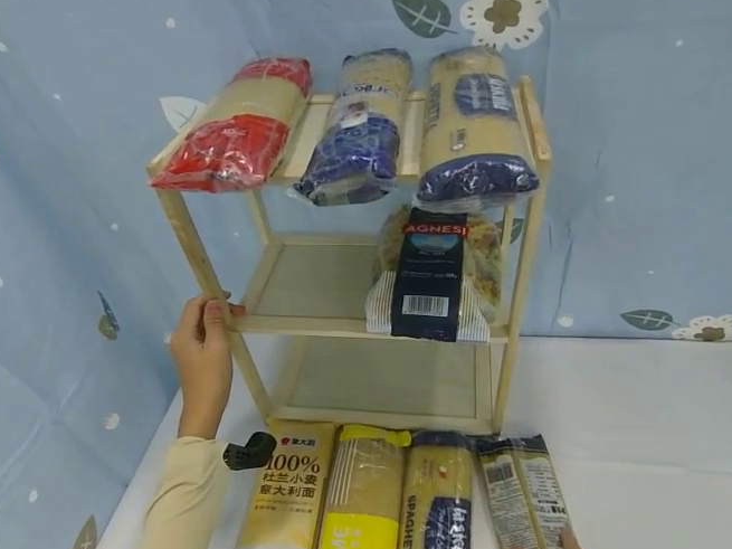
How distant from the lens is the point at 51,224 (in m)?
0.557

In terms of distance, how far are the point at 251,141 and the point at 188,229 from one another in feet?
0.452

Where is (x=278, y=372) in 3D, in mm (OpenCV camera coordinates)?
(-125, 156, 739)

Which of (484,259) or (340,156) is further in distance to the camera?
(484,259)

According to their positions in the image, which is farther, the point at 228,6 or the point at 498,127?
the point at 228,6

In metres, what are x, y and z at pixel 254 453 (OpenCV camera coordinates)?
(-0.104, 0.185, 0.479)

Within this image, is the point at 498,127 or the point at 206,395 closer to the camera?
the point at 498,127

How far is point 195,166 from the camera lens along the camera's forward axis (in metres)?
0.350

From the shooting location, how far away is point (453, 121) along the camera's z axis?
15.04 inches

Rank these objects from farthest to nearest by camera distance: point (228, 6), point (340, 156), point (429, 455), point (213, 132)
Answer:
point (429, 455)
point (228, 6)
point (213, 132)
point (340, 156)

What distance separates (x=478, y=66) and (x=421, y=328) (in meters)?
0.269

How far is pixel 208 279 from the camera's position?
0.502 metres

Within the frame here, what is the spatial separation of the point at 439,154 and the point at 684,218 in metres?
0.407

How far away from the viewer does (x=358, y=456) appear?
60.4cm

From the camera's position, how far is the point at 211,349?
0.499 meters

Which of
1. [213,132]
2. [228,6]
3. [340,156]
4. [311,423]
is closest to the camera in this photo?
[340,156]

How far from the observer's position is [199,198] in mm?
714

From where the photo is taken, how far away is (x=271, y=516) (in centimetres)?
56.6

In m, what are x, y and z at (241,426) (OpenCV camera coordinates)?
(-0.166, 0.224, 0.684)

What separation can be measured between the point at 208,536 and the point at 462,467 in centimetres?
29.0

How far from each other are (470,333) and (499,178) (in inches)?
7.77

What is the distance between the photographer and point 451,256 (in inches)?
19.60

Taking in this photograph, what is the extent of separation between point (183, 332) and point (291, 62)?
311mm
